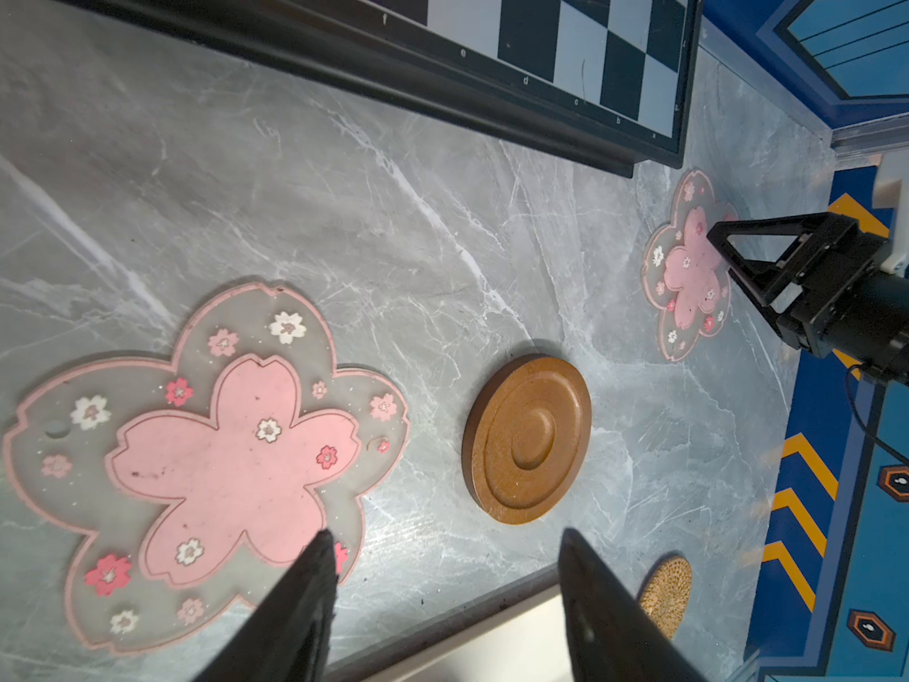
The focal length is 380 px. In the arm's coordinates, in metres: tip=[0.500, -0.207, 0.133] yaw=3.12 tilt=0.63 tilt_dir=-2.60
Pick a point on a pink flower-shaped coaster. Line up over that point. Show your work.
Pink flower-shaped coaster: at (198, 458)
Going straight down, the gripper lands at: (323, 414)
Gap right in the image ≈ -0.053 m
Gap up in the image ≈ -0.009 m
Image right, in the arm's axes = (cos(yaw), sin(yaw)) = (cos(3.12), sin(3.12)) = (-1.000, 0.022)
Image up, in the arm's axes = (-sin(yaw), cos(yaw)) = (-0.022, -1.000)
Move = gap right × image right + gap up × image up = -0.053 × (-1.000, 0.022) + (-0.009) × (-0.022, -1.000) = (0.053, 0.008) m
New position = tip + move = (0.500, -0.207) + (0.053, 0.008) = (0.553, -0.199) m
Distance to move = √(0.053² + 0.008²) = 0.054 m
Lined up before the move (within 0.02 m)? 0.054 ≥ 0.02, so no
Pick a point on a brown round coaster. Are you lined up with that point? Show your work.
Brown round coaster: at (528, 427)
Going straight down, the gripper lands at: (323, 414)
Gap right in the image ≈ 0.135 m
Gap up in the image ≈ -0.033 m
Image right, in the arm's axes = (cos(yaw), sin(yaw)) = (cos(3.12), sin(3.12)) = (-1.000, 0.022)
Image up, in the arm's axes = (-sin(yaw), cos(yaw)) = (-0.022, -1.000)
Move = gap right × image right + gap up × image up = 0.135 × (-1.000, 0.022) + (-0.033) × (-0.022, -1.000) = (-0.134, 0.036) m
New position = tip + move = (0.500, -0.207) + (-0.134, 0.036) = (0.366, -0.171) m
Distance to move = √((-0.134)² + 0.036²) = 0.139 m
Lined up (within 0.02 m)? 0.139 ≥ 0.02, so no
